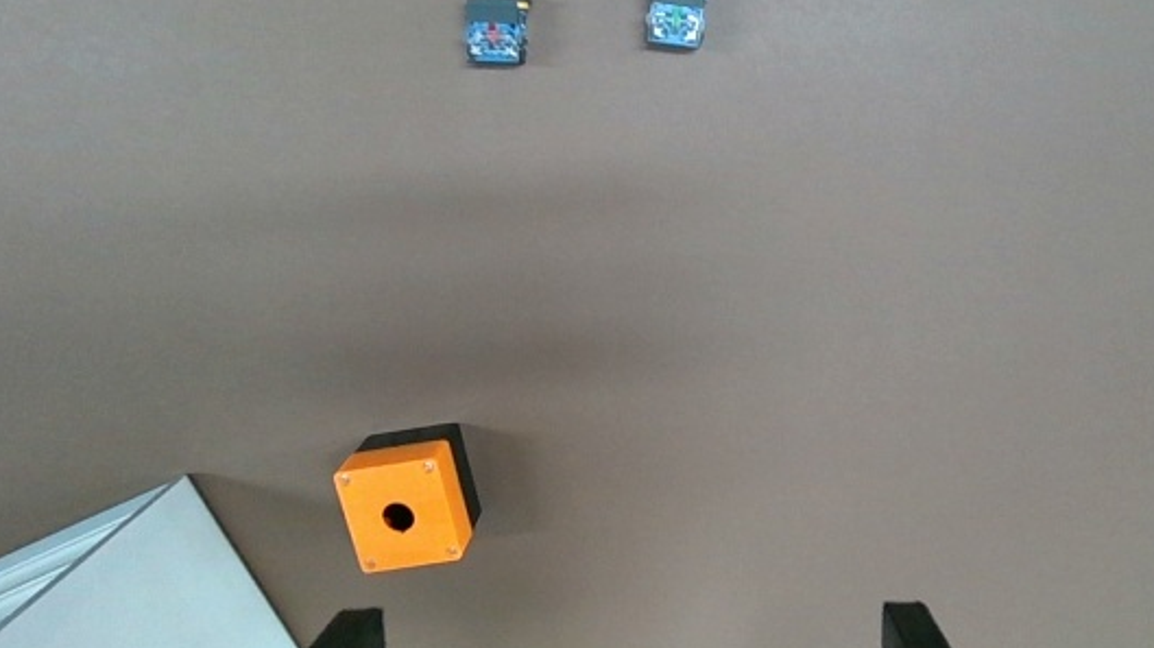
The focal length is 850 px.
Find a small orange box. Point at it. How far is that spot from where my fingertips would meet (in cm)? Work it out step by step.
Where the fingertips would meet: at (634, 620), depth: about 16.4 cm
Small orange box: at (406, 489), depth: about 56.6 cm
Ahead = object depth - fingertip depth = 56.6 - 16.4 = 40.2 cm
Right of the fingertips: about -17.9 cm
Down from the fingertips: about 5.9 cm
Distance = sqrt(ahead^2 + right^2 + down^2) = sqrt(40.2^2 + (-17.9)^2 + 5.9^2) = 44.4 cm
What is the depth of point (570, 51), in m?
0.552
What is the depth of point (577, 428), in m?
0.624
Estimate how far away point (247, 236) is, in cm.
58.3
